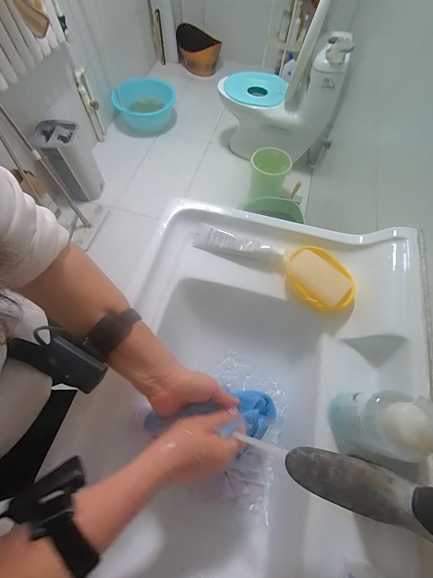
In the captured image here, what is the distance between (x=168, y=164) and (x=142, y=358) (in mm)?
2392

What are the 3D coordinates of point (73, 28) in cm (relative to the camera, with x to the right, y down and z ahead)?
(-90.0, -163.5, 158.3)

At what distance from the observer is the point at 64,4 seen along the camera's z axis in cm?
145.7

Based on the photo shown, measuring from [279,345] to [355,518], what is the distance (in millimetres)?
259

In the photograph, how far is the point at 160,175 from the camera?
238.6 centimetres

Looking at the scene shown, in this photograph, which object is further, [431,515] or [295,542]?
[295,542]

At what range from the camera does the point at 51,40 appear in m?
1.306

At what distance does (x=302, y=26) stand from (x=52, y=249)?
2037 mm

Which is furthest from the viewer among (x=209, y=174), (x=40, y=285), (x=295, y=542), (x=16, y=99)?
(x=209, y=174)

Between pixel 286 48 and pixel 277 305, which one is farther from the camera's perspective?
pixel 286 48

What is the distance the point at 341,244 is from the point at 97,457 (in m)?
0.567

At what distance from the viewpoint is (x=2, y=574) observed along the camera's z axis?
19.7 cm

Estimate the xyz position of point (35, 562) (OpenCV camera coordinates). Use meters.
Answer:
(-0.148, 0.224, 0.206)

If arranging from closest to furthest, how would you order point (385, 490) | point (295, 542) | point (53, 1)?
1. point (385, 490)
2. point (295, 542)
3. point (53, 1)

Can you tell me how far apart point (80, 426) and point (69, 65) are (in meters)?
2.039

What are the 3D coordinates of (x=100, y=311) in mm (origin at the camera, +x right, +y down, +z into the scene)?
(-140, 27, 305)

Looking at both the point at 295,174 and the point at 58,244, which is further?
the point at 295,174

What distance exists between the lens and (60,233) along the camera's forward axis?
11.42 inches

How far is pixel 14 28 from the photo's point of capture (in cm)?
110.8

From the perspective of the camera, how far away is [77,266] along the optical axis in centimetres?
30.0

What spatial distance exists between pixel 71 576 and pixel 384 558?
34.4 cm

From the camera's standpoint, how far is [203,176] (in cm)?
220.9

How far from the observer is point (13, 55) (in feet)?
3.679
